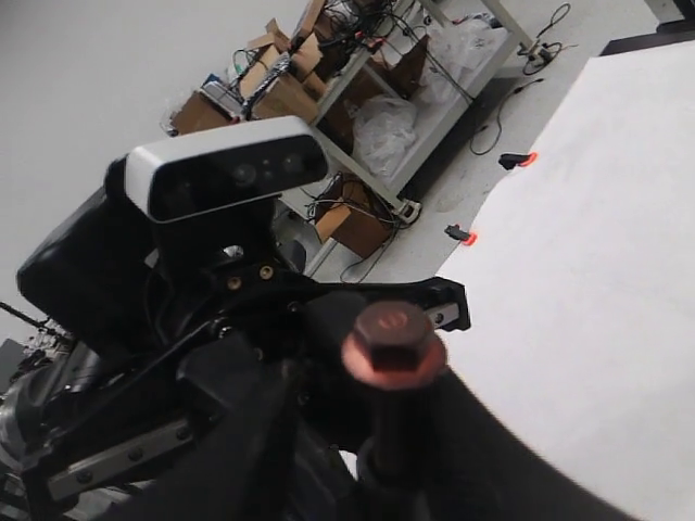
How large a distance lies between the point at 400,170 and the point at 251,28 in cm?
147.5

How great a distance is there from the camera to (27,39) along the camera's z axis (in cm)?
300.8

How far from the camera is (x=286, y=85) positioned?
6.576 feet

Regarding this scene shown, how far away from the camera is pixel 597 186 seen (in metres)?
0.537

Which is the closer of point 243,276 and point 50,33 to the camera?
point 243,276

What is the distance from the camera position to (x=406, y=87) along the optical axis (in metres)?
2.446

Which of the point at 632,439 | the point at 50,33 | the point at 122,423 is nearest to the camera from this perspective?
the point at 122,423

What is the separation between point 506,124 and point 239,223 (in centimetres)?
204.9

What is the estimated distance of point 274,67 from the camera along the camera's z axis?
205.8 centimetres

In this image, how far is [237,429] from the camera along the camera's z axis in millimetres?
88

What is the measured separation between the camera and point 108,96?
3.150m

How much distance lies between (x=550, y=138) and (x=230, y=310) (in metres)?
0.575

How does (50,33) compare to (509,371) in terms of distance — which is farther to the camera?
(50,33)

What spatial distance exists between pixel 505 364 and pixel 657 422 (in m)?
0.149

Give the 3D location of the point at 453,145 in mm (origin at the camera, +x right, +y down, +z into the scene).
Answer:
(437, -406, 2360)

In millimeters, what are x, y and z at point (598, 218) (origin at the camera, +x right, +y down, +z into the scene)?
(232, -18, 510)

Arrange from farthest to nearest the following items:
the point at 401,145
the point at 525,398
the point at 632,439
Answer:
the point at 401,145 > the point at 525,398 > the point at 632,439

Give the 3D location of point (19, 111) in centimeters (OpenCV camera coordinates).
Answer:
(-191.0, -72.1, 306.6)

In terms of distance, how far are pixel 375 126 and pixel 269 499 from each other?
231.5 cm

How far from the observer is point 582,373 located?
426 mm

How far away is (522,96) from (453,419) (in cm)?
220.2

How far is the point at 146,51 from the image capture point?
3126mm
